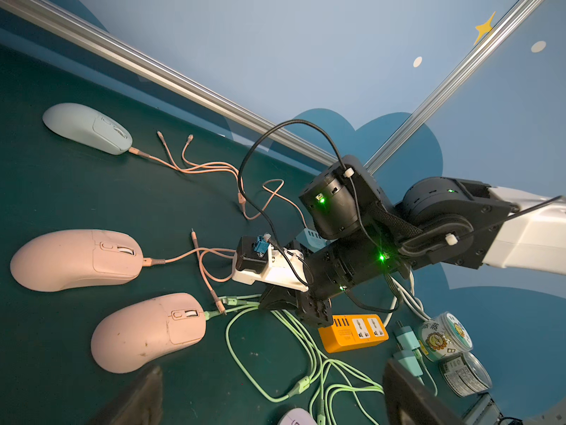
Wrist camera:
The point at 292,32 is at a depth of 0.524 meters.
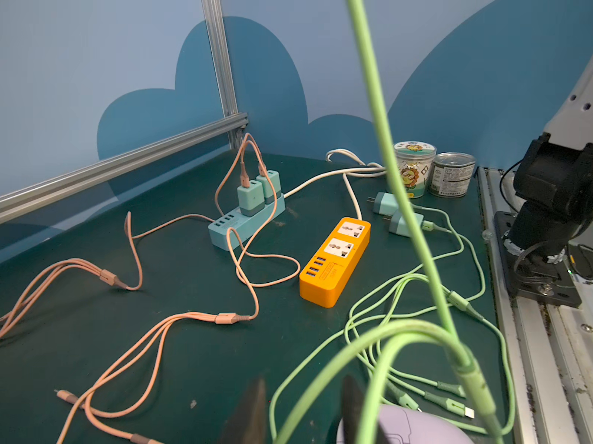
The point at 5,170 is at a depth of 0.405 meters.
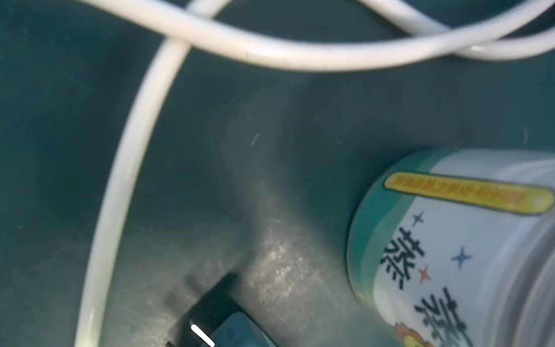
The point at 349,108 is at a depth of 0.154 meters.
